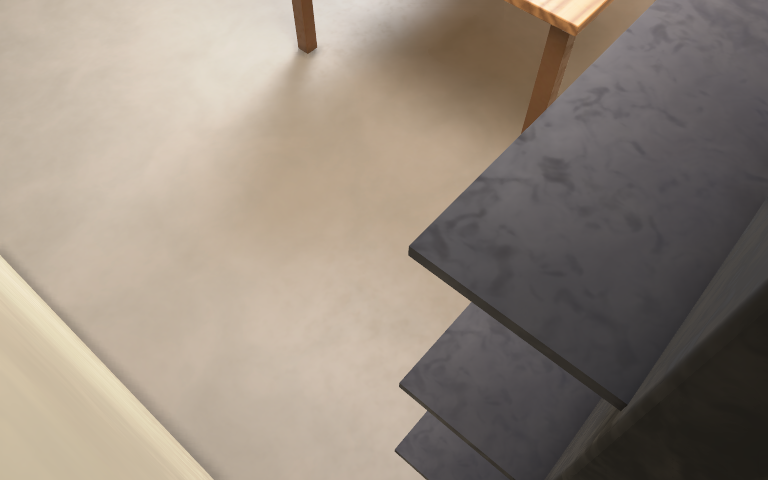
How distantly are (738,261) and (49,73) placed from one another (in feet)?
9.10

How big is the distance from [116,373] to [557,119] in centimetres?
168.0

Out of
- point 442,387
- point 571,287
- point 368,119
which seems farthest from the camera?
point 368,119

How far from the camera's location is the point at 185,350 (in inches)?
74.89

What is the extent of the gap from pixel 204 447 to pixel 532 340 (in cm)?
150.4

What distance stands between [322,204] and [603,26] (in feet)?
5.00

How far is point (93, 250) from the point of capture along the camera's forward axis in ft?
6.87

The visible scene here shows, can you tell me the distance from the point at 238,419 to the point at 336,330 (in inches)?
15.27

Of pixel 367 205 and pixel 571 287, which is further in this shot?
pixel 367 205

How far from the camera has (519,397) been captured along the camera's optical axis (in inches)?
30.19

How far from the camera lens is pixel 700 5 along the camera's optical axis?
676mm

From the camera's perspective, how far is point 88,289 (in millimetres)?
2015

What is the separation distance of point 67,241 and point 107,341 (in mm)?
428

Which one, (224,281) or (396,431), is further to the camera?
(224,281)

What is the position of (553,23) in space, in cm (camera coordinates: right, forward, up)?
(44.7, 164.2, 57.1)

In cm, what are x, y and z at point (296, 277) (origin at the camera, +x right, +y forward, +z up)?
(-28.7, 204.2, -12.3)

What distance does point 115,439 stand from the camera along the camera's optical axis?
0.935 ft

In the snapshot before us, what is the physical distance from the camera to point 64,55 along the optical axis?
8.582 feet

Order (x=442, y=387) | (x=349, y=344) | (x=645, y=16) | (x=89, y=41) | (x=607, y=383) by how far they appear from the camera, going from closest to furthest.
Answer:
(x=607, y=383) < (x=645, y=16) < (x=442, y=387) < (x=349, y=344) < (x=89, y=41)

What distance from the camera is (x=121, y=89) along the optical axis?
2508mm

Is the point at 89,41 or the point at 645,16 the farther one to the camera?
the point at 89,41

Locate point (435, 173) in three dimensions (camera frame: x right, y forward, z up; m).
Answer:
(0.189, 2.280, 0.243)

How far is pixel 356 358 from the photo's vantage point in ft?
6.20
